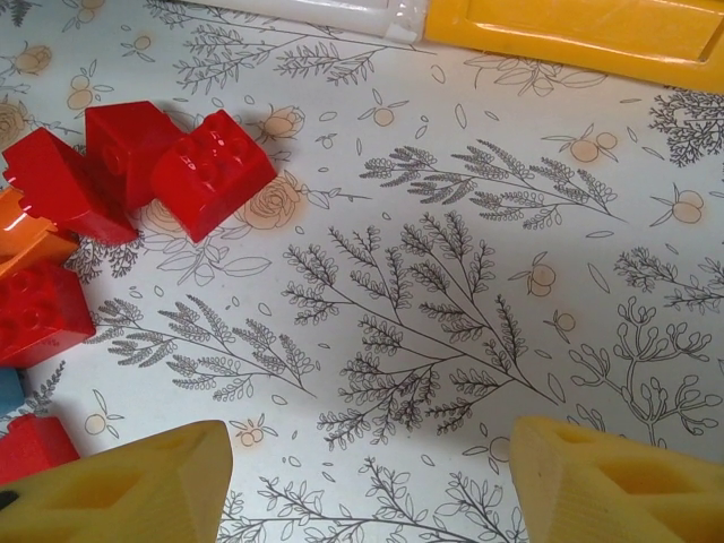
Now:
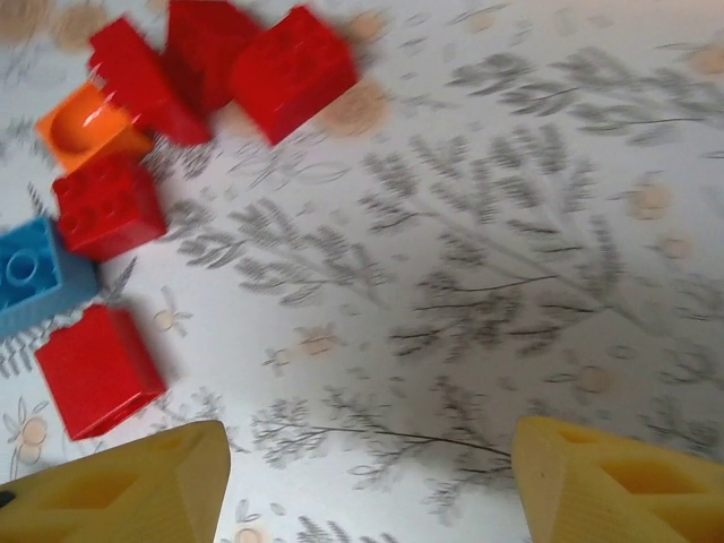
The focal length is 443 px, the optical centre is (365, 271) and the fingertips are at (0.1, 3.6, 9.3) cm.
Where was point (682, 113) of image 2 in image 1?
[564, 198]
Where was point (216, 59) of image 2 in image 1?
[137, 162]
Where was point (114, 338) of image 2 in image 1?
[44, 448]
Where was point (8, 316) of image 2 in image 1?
out of view
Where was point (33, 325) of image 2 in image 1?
out of view
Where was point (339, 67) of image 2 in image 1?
[257, 166]
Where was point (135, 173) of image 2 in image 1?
[59, 278]
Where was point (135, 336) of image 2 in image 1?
[66, 442]
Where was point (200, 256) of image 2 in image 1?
[131, 355]
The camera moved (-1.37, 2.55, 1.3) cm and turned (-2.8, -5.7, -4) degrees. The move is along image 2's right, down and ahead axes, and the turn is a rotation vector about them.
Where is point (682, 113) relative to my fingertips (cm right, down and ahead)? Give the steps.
In image 1: (564, 198)
Lens distortion: small
Without the rotation = (564, 198) rotated by (2.8, 5.7, 4) degrees = (628, 188)
Shift in y = 188 − 113 = 75 px
Pixels from centre = 188 − 271 = -83 px
Depth = (focal length × move down − pixels from centre × move ahead) ÷ shift = (443 × 2.55 − (-83) × 1.3) ÷ 75 = (1129.65 − (-107.9)) ÷ 75 = 1237.55 ÷ 75 = 16.5 cm
Right of the camera ≈ 12.0 cm
Down from the camera ≈ -6.0 cm
From the fingertips = (right, down, depth) − fingertips = (12.0, -6.0, 16.5) − (0.1, 3.6, 9.3) = (11.9, -9.6, 7.2) cm
Is that point where the fingertips would close? no
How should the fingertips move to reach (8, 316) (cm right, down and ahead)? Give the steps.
In image 1: out of view, so can't triangulate
Depth by eye ≈ 16.3 cm
Right of the camera ≈ -13.3 cm
Down from the camera ≈ 1.7 cm
From the fingertips = (right, down, depth) − fingertips = (-13.3, 1.7, 16.3) − (0.1, 3.6, 9.3) = (-13.4, -1.9, 7.0) cm
Is that point where the fingertips would close? no
